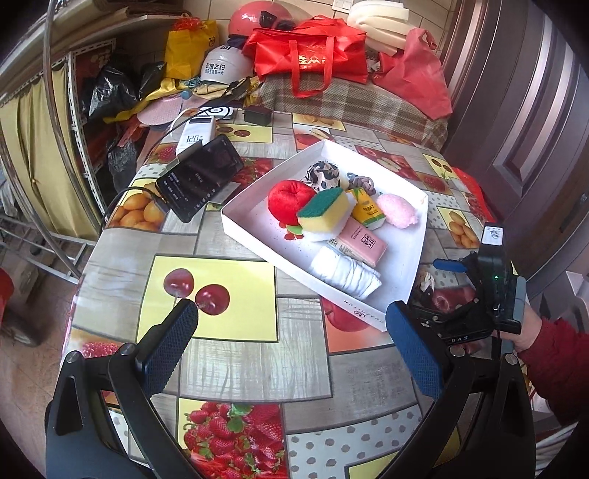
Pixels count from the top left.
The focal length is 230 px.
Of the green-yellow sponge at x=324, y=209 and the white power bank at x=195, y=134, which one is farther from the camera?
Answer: The white power bank is farther.
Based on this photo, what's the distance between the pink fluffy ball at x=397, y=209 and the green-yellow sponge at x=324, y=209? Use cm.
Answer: 16.0 centimeters or so.
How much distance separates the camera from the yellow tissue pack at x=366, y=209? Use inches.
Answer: Around 13.3 inches.
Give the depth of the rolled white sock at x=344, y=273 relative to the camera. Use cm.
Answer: Estimated at 25.0 centimeters.
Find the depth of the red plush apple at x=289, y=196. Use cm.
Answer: About 29.3 centimeters.
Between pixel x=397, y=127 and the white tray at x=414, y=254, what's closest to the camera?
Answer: The white tray at x=414, y=254 sits closer.
